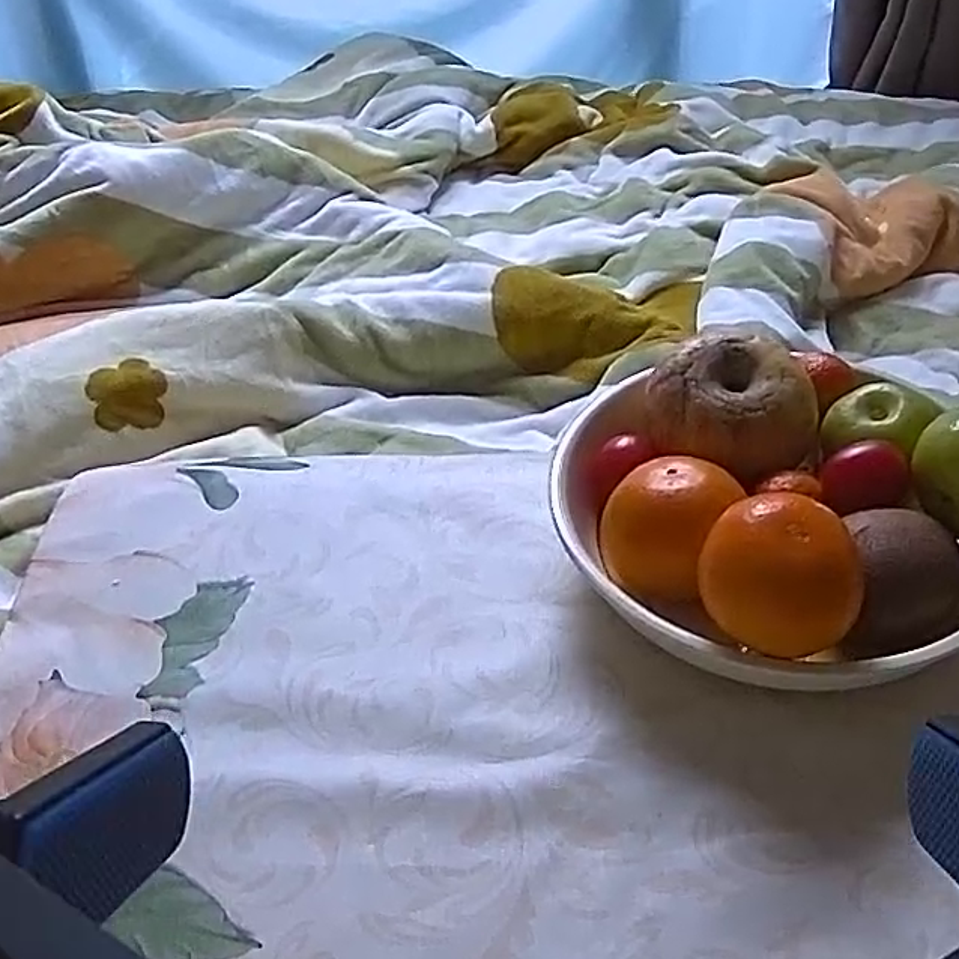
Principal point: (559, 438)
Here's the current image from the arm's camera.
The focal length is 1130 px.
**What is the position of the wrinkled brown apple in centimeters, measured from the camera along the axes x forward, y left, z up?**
(44.7, -7.2, 3.1)

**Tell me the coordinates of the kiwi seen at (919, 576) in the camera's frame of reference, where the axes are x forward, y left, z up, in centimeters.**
(39.7, -13.7, -3.7)

